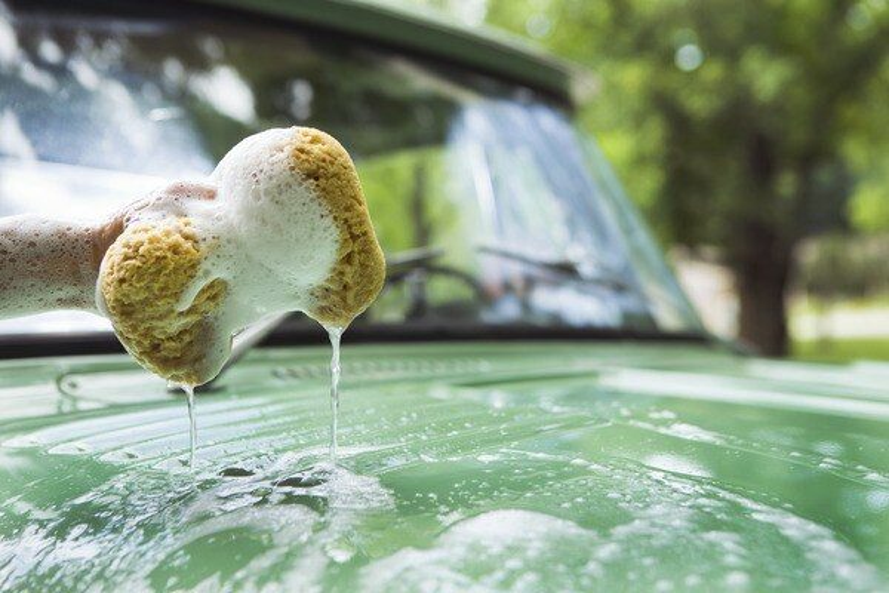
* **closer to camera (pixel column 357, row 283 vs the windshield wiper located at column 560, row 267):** pixel column 357, row 283
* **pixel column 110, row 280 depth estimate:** 135 centimetres
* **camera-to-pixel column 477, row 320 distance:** 263 centimetres
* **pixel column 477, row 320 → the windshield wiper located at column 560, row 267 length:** 20 centimetres
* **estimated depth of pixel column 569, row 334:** 273 centimetres
